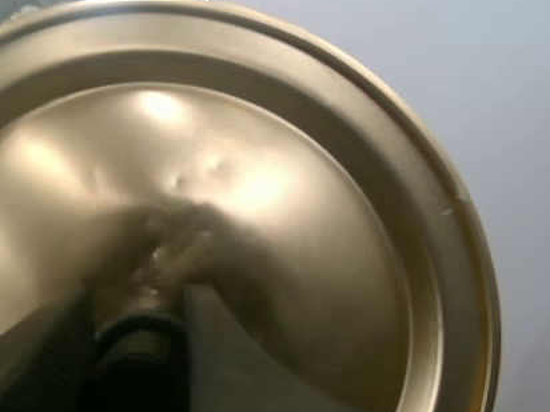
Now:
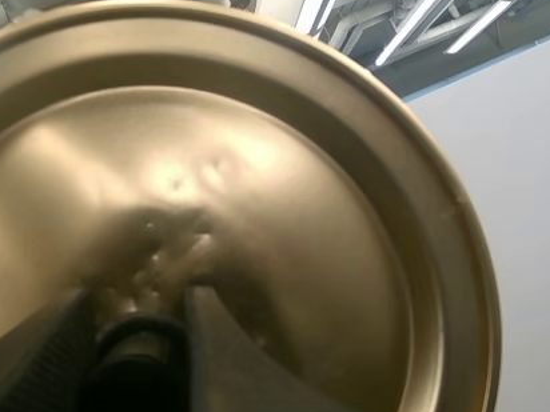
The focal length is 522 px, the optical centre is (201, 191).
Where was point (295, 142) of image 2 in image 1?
moved
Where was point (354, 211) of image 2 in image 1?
moved
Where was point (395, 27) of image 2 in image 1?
out of view
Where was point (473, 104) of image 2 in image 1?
out of view
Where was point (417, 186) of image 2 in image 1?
moved
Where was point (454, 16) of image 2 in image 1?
out of view
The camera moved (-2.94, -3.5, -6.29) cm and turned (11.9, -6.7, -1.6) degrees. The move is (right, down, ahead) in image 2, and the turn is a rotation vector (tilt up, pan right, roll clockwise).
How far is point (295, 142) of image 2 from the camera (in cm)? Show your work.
In image 1: it moved, so can't triangulate
Estimated depth: about 14.5 cm
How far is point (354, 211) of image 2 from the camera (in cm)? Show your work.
In image 1: it moved, so can't triangulate
Estimated depth: about 14.4 cm
